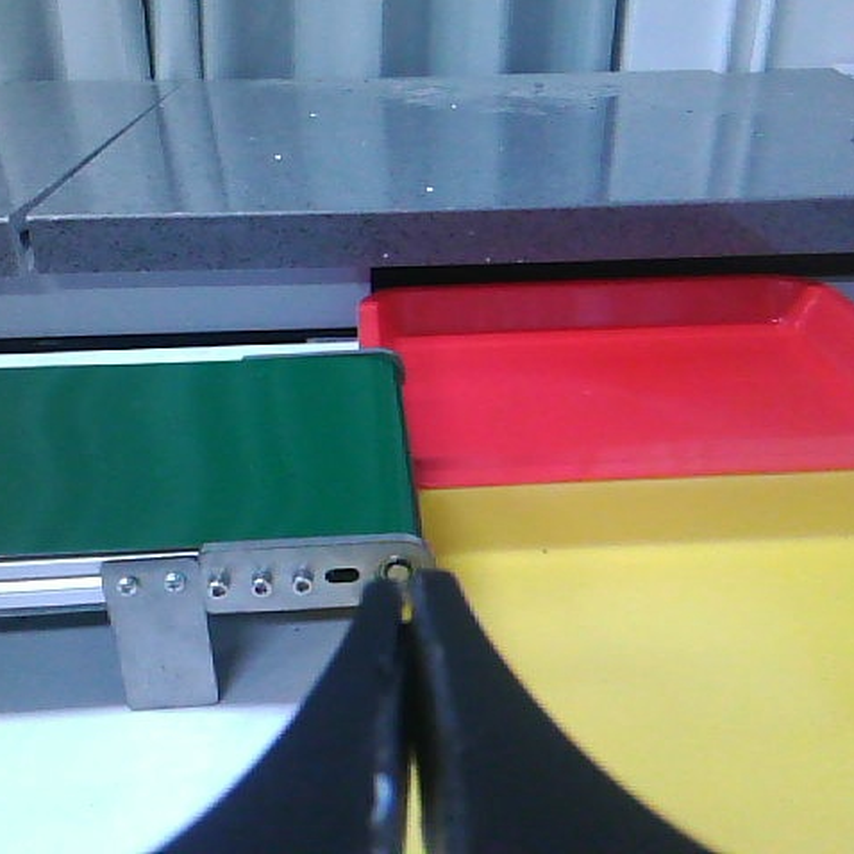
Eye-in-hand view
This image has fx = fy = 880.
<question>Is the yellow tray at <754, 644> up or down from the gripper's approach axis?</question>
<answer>Shift down.</answer>
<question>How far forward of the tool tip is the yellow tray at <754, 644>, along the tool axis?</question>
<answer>19.9 centimeters or so.</answer>
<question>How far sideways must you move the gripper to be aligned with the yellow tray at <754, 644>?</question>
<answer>Estimate: 13.6 centimeters to the right.</answer>
